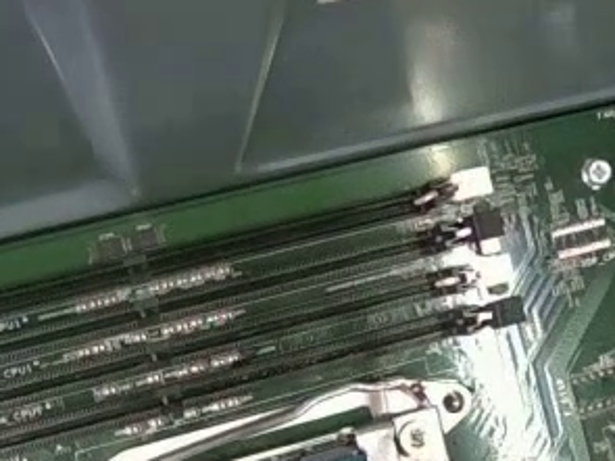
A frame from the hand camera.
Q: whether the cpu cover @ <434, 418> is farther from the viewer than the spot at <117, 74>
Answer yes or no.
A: yes
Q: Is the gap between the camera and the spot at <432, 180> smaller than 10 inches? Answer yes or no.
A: yes
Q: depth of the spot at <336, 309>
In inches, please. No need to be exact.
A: 8 inches
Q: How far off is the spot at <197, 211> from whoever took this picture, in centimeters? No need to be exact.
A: 20 centimeters
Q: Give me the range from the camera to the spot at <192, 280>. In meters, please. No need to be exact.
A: 0.19 meters
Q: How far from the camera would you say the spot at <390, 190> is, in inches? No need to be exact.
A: 8 inches
